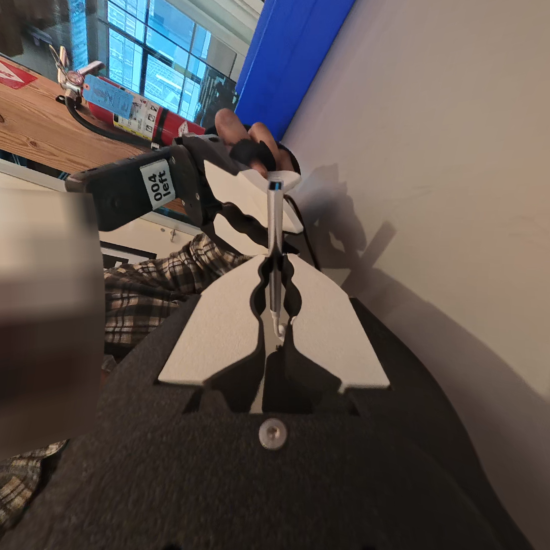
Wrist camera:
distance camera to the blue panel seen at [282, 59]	37.1 cm
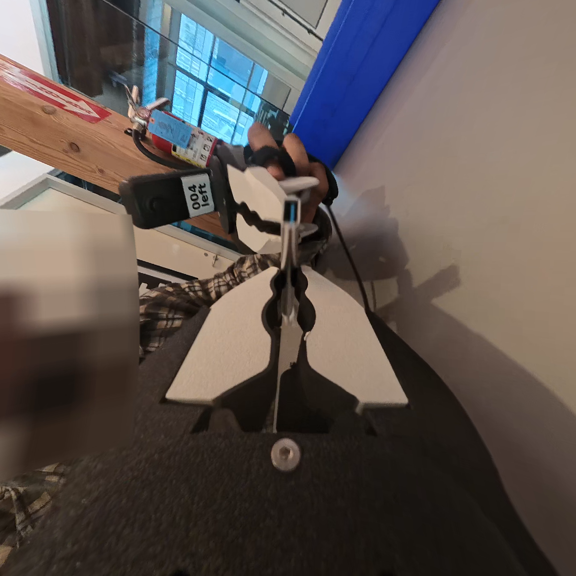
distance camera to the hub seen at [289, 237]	11.9 cm
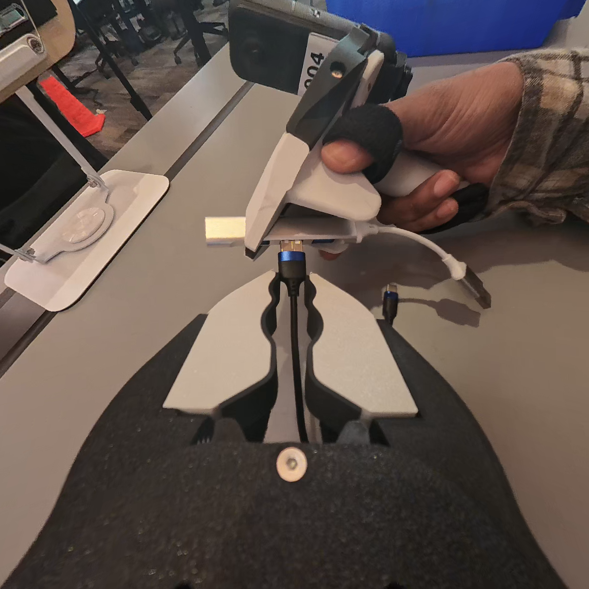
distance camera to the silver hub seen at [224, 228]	13.0 cm
